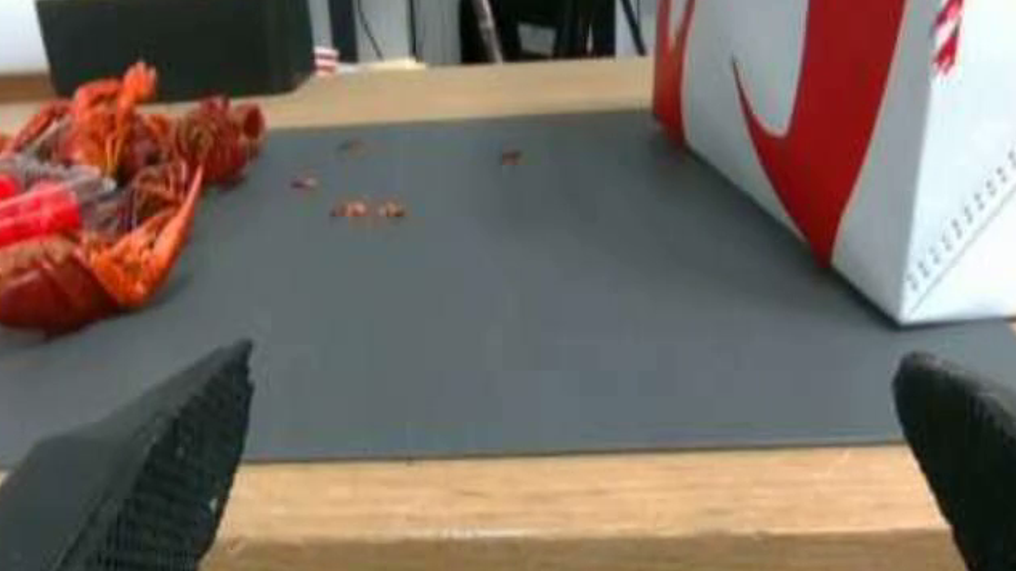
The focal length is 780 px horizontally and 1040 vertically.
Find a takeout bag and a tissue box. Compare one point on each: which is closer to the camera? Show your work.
Takeout bag: at (965, 0), depth ~ 24.6 cm
Tissue box: at (215, 37), depth ~ 73.7 cm
Comparison: 24.6 < 73.7
Closer: takeout bag
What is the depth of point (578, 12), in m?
2.292
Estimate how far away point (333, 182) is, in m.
0.485
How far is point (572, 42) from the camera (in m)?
2.380
